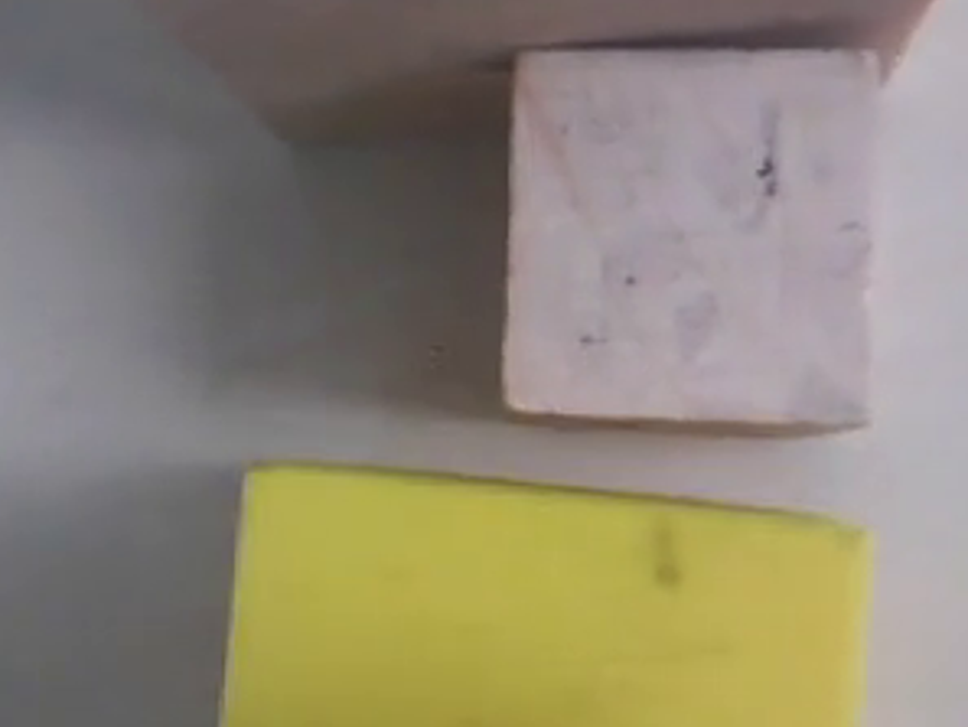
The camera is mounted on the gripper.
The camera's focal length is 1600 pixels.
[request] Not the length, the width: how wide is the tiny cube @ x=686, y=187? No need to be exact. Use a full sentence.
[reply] The tiny cube @ x=686, y=187 is roughly 4 cm across.
